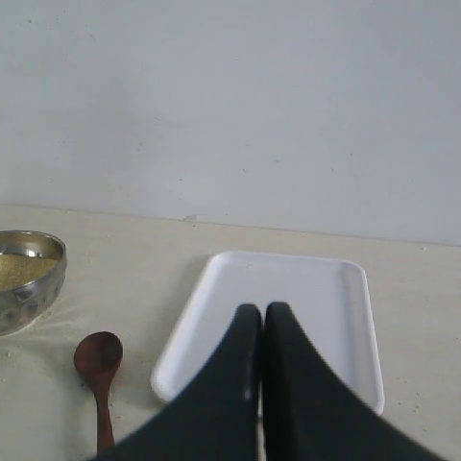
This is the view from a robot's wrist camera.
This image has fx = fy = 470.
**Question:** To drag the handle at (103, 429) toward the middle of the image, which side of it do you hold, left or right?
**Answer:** Right

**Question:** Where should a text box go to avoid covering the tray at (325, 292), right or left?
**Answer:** Left

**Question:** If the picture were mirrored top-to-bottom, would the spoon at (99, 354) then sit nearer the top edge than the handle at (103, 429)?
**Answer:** No

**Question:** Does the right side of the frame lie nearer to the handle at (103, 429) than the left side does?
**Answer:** No

